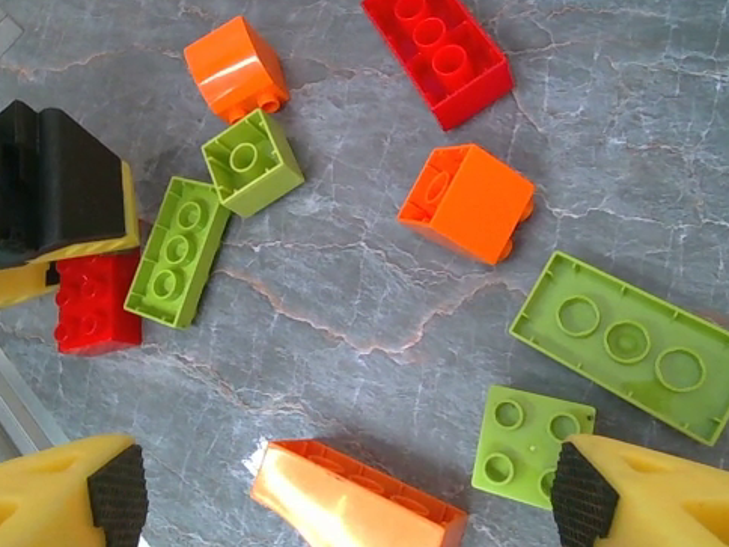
> Does the green square lego at (x=532, y=446) sit sideways between the orange wedge and the image's left edge?
no
> If objects are stored in an array ordered by image column, with index 0 at the left, which gets the last index: the green square lego at (x=532, y=446) or the orange wedge?
the green square lego
